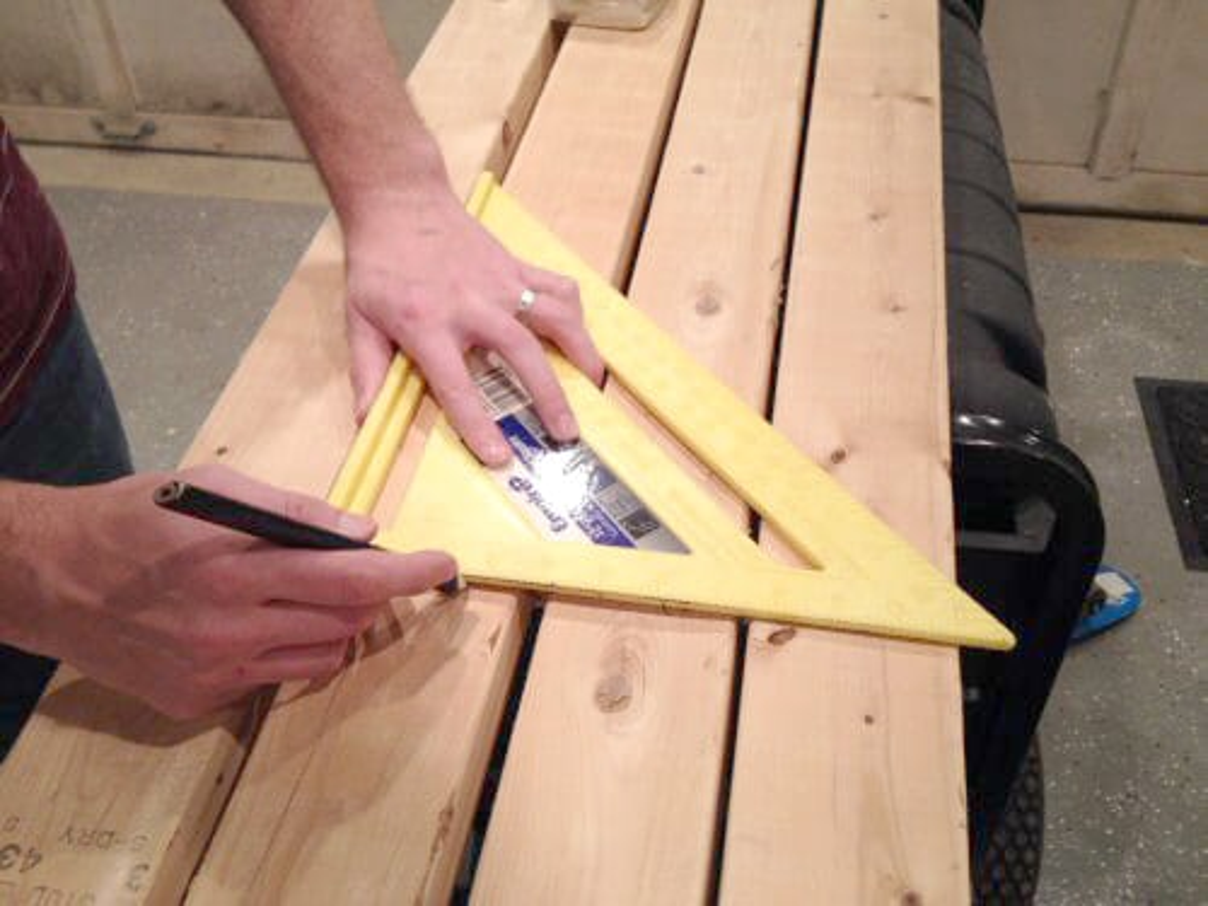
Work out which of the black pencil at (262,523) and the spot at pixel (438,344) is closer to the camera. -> black pencil at (262,523)
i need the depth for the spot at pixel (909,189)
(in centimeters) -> 107
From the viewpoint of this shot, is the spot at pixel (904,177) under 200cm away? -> Yes.
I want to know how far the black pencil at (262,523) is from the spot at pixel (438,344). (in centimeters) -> 20
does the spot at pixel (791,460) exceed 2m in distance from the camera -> No.
